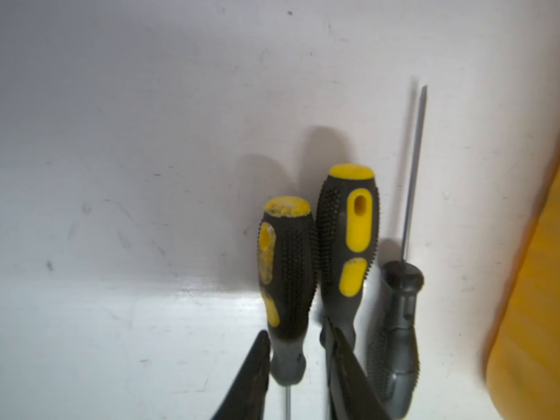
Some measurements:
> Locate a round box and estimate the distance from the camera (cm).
Round box not found.
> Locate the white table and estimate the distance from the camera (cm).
x=110, y=146, 10 centimetres
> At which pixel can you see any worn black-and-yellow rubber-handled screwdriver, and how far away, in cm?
x=286, y=276, 9 centimetres
